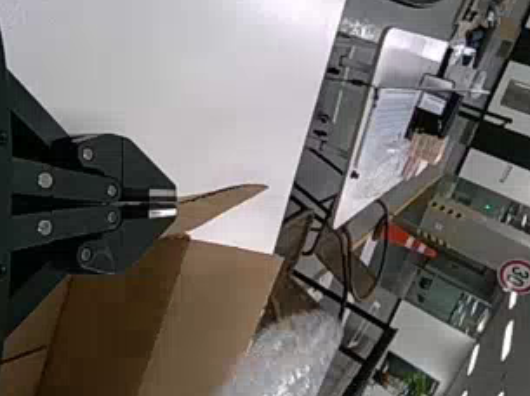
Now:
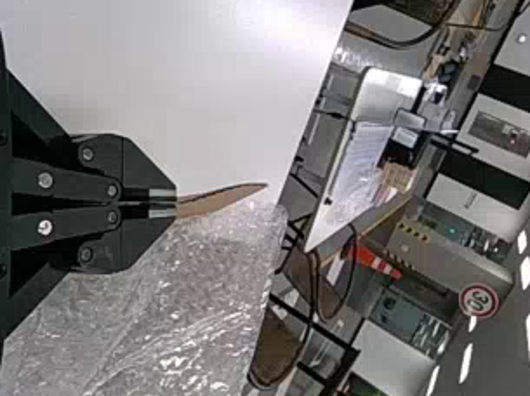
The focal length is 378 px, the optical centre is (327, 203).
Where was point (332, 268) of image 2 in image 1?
[365, 249]
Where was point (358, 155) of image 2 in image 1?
[384, 125]
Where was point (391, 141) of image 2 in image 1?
[418, 109]
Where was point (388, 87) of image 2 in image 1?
[411, 51]
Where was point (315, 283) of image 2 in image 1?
[347, 263]
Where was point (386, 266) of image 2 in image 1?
[420, 245]
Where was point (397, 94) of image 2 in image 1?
[421, 58]
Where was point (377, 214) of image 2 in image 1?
[408, 191]
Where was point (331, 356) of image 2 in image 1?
[369, 337]
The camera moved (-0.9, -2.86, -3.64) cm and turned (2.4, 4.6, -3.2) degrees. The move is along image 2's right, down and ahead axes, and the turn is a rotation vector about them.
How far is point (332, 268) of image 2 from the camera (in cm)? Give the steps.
In image 1: (365, 249)
Lens distortion: small
Corrected for the turn = (365, 249) rotated by (-2.4, -4.6, 3.2) degrees = (332, 266)
Shift in y = 266 - 268 = -2 px, too small to triangulate
Estimated depth ≈ 503.5 cm
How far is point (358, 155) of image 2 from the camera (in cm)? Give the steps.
In image 1: (384, 125)
Lens distortion: small
Corrected for the turn = (384, 125) rotated by (-2.4, -4.6, 3.2) degrees = (357, 144)
Shift in y = 144 - 155 = -11 px
Pixels from centre = 144 - 203 = -59 px
Depth = (focal length · move down - pixels from centre · move ahead) / shift = (378 · (-2.86) - (-59) · (-3.64)) / (-11) = (-1081.08 - 214.76) / (-11) = -1295.84 / (-11) = 117.8 cm
